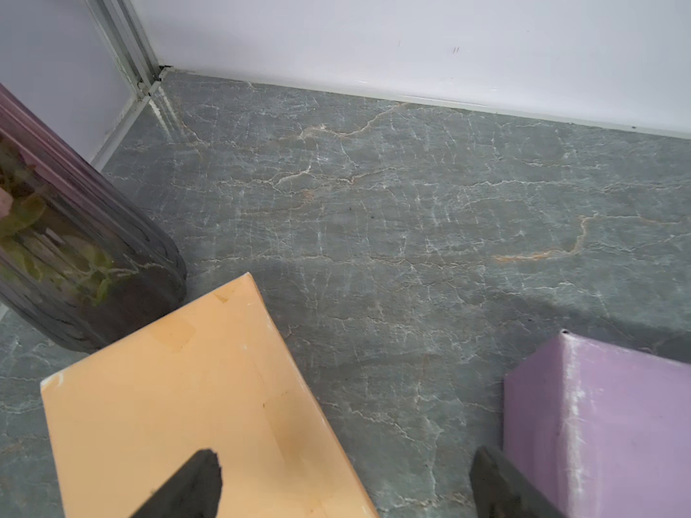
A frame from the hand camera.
Q: How much more must the gripper move forward for its fingers to be level with the tan-orange gift box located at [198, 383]? Roughly is fine.
A: 78 millimetres
Q: Find the left/right offset of the tan-orange gift box relative to the tips of the gripper. Roughly is fine.
A: 79 millimetres to the left
